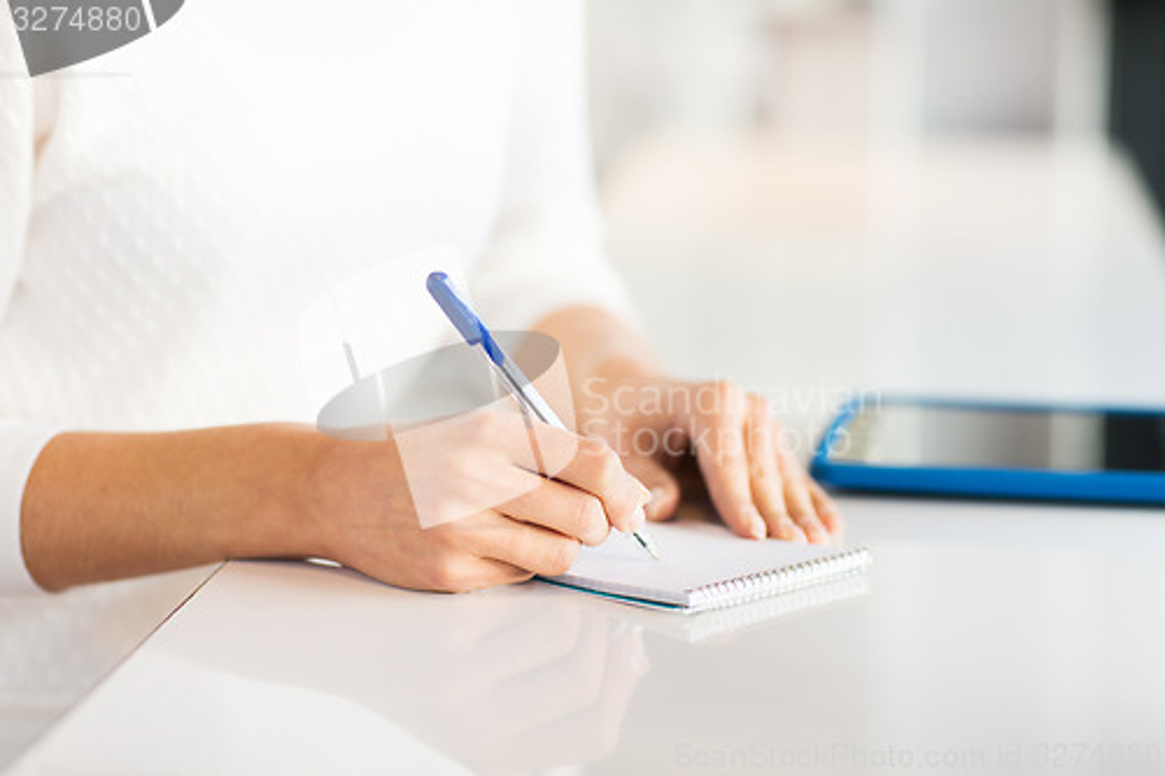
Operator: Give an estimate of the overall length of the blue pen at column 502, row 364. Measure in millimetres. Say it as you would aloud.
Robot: one hundred forty-two millimetres
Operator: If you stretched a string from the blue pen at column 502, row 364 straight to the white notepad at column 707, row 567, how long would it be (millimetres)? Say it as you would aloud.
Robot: one hundred twenty-two millimetres
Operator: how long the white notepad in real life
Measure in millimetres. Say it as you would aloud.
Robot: one hundred thirty-one millimetres
